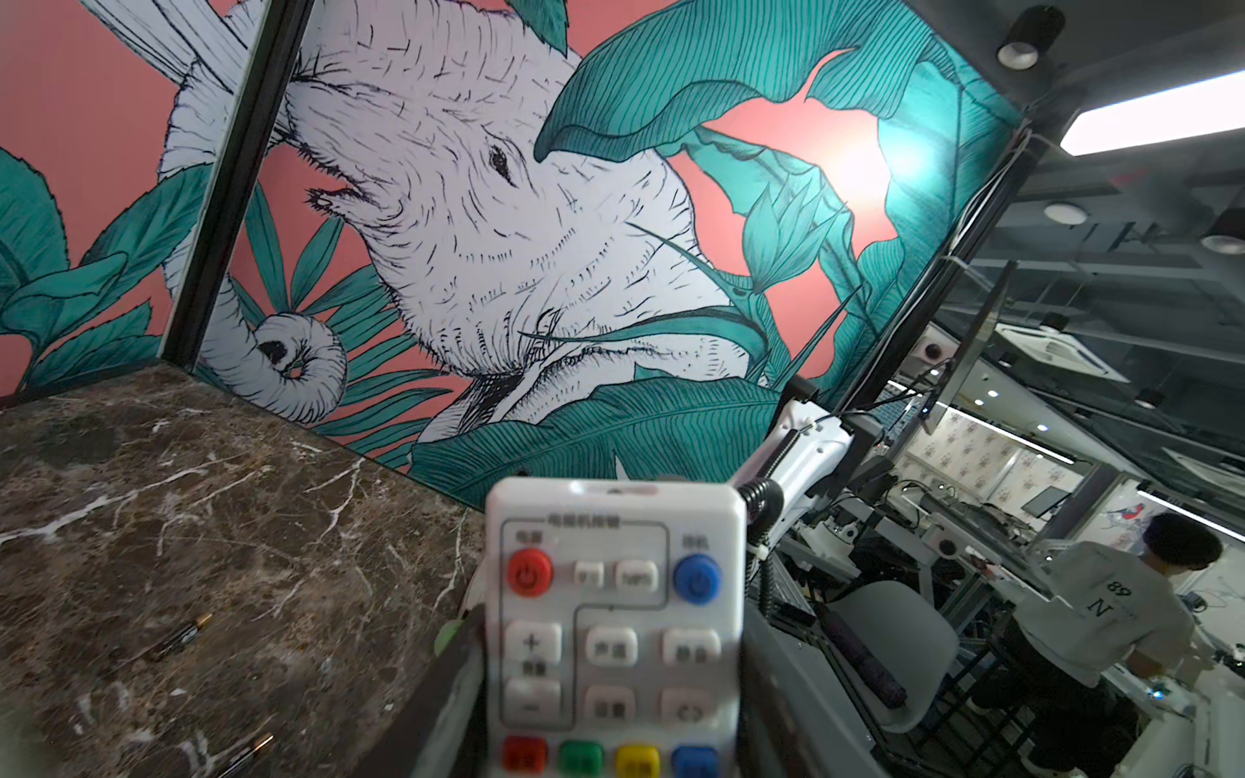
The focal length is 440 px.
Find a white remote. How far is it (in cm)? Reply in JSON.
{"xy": [616, 560], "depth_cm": 8.1}
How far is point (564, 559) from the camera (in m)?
0.081
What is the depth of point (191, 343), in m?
0.674
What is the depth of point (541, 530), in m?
0.082
